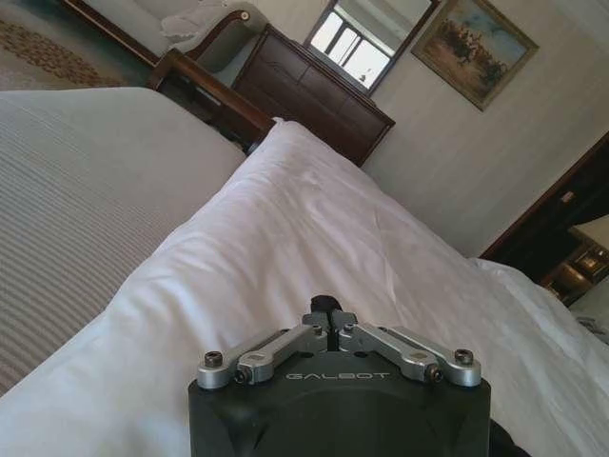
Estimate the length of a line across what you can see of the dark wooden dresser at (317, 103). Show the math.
True size ≈ 111.8 cm
Edges: (250, 56), (375, 145)
Size in pixels = √((375 - 250)² + (145 - 56)²) = 153 px
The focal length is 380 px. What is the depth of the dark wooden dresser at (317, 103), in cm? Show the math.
Depth = focal length × true size / size in pixels = 380 × 111.8 / 153 = 277.7 cm
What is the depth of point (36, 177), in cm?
58.3
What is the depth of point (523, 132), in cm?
320.3
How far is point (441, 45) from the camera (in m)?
2.987
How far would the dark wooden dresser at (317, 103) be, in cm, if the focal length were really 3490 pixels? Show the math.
Depth = focal length × true size / size in pixels = 3490 × 111.8 / 153 = 2550.2 cm
